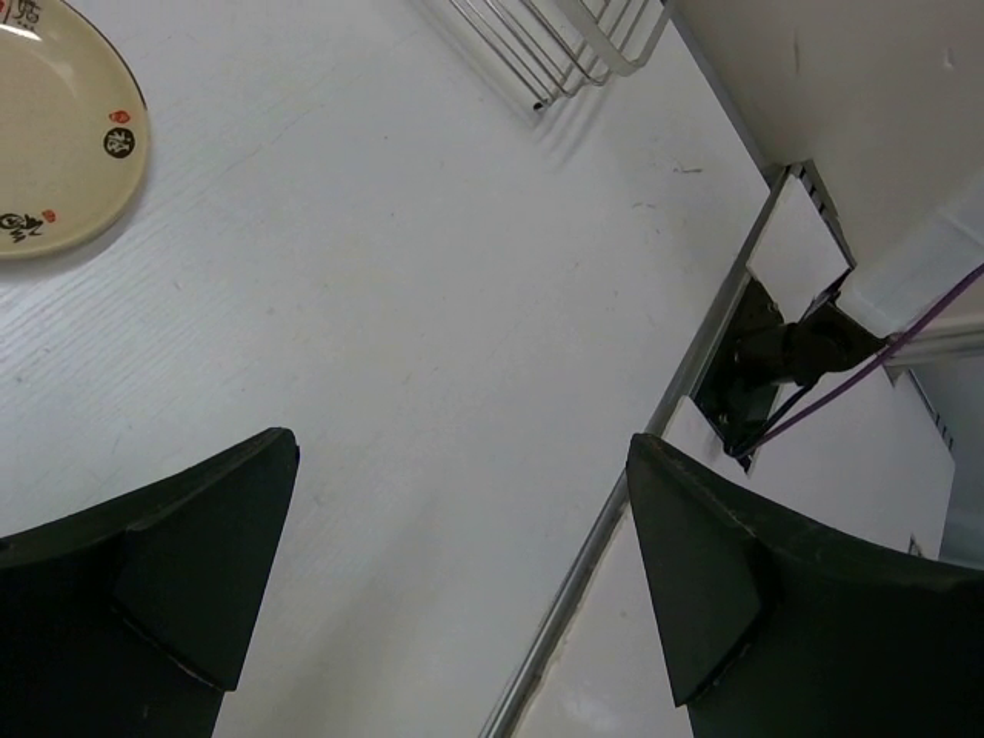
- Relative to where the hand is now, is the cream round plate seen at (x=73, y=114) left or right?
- left
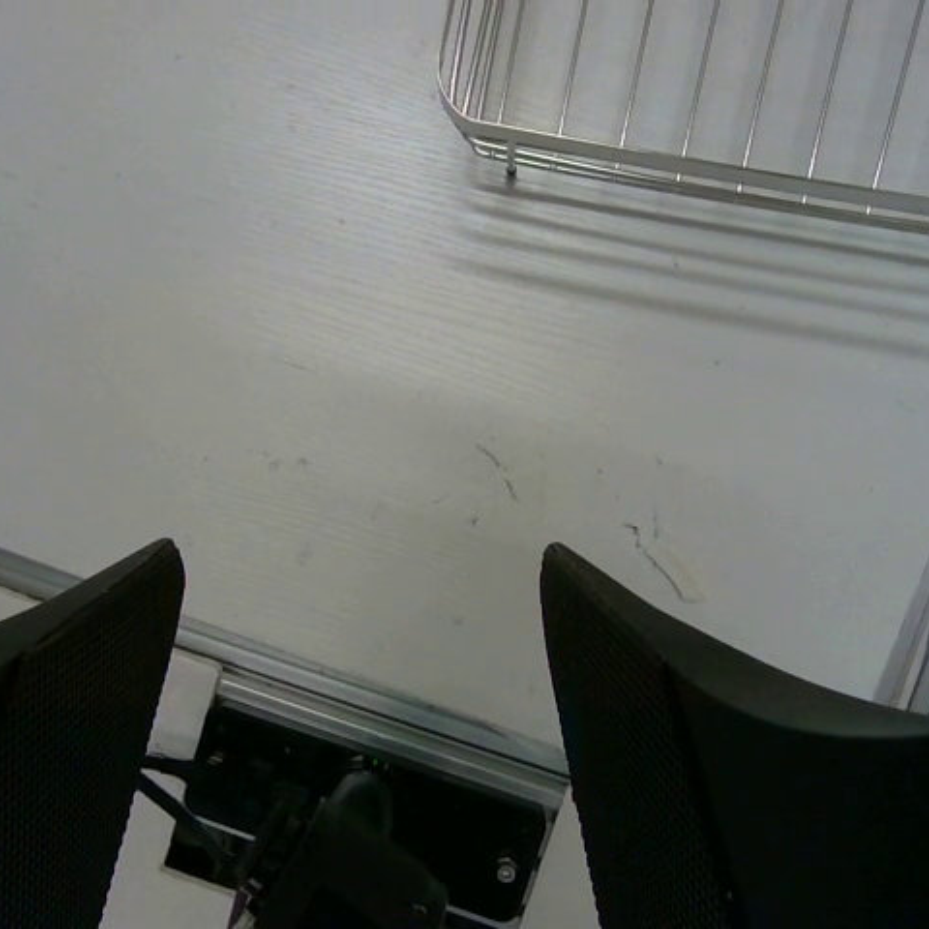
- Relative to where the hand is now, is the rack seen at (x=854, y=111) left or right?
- right
